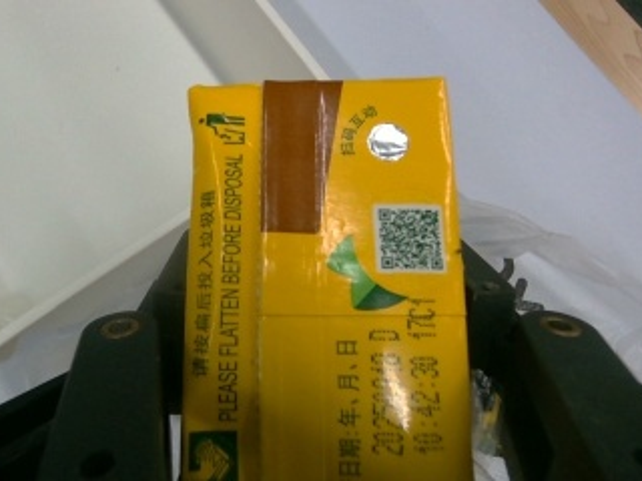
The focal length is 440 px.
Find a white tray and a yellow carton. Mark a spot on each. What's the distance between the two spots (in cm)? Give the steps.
White tray: at (29, 133), depth ≈ 26.2 cm
Yellow carton: at (352, 391), depth ≈ 6.9 cm
Difference across the image ≈ 19.0 cm
Depth difference = 26.2 - 6.9 = 19.3 cm
Distance = √(difference across the image² + depth difference²) = √(19.0² + 19.3²) = 27.1 cm
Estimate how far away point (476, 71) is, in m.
0.28
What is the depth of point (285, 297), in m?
0.07
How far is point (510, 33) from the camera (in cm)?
29.0
